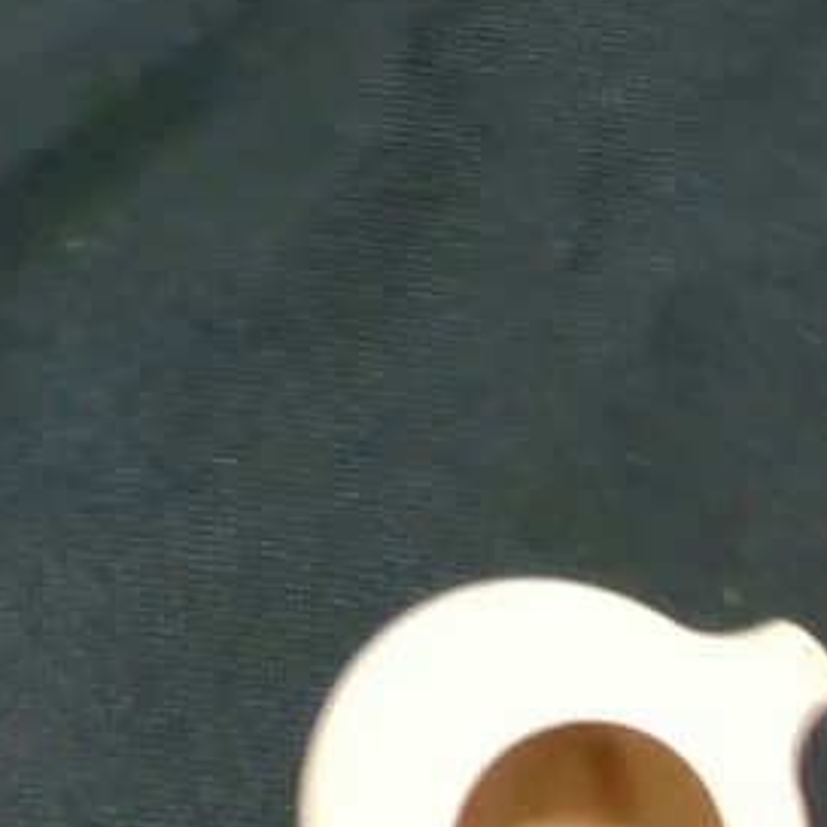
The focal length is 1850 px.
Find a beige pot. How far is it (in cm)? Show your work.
Position in the image: (582, 722)
Edges: (314, 741), (801, 741)
Size in pixels = 801 - 314 = 487 px
Physical size ≈ 8.2 cm
Distance from the camera = focal length * physical size / size in pixels = 1850 * 8.2 / 487 = 31.1 cm
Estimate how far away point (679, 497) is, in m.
0.38
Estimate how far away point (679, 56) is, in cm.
39.1
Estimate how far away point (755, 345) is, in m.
0.38
